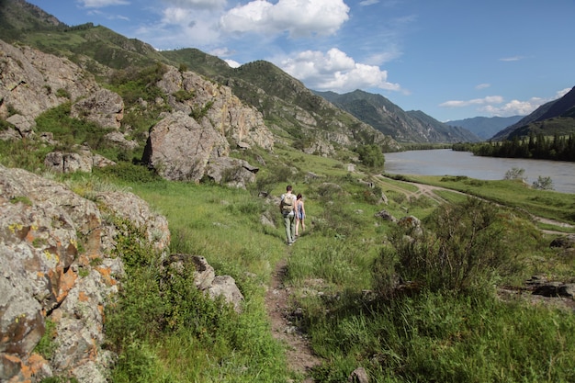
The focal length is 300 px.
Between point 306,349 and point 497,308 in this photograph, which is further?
point 306,349

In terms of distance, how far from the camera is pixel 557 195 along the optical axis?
209 ft

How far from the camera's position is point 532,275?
773 cm

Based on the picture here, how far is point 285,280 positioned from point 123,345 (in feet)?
18.6

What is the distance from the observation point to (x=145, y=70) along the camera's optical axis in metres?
36.5

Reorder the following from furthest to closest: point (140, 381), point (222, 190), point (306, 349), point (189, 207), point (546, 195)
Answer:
point (546, 195) → point (222, 190) → point (189, 207) → point (306, 349) → point (140, 381)

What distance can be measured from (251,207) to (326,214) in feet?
21.3

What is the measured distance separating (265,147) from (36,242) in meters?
68.5

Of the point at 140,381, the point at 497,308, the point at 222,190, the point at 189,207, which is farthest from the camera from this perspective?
the point at 222,190

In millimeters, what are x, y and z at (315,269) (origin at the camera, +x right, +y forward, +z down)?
(932, 10133, 2596)

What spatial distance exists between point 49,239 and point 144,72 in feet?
124

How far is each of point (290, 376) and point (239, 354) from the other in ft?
2.97

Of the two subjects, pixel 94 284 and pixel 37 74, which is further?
pixel 37 74

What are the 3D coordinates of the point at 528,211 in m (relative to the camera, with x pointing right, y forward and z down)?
(41.44, 52.38, 3.47)

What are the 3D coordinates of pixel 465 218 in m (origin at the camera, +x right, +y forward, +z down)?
(5.98, 10.25, 0.90)

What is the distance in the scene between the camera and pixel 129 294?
16.8 ft

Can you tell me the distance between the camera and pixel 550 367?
3.37m

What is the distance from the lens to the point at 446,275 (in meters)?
5.38

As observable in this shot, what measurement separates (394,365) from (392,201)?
4504 cm

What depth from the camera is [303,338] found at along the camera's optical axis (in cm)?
627

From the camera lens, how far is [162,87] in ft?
114

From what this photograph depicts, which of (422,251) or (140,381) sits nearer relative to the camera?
(140,381)

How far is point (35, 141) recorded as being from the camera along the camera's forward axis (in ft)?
65.1
